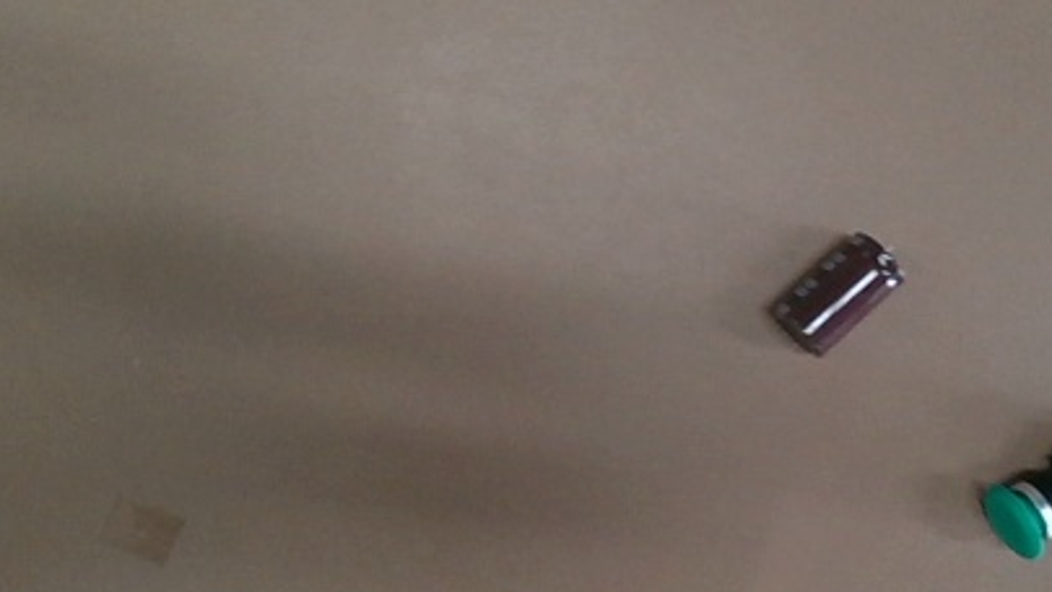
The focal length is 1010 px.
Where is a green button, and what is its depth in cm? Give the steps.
Pixel: (1011, 515)
Endpoints: (987, 492), (1044, 549)
Apparent size = √((1044 − 987)² + (549 − 492)²) = 81 px
True size ≈ 3.6 cm
Distance = focal length × true size ÷ apparent size = 1010 × 3.6 ÷ 81 = 44.9 cm
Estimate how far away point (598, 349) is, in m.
0.445
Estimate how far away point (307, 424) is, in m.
0.434
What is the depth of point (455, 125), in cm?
41.9
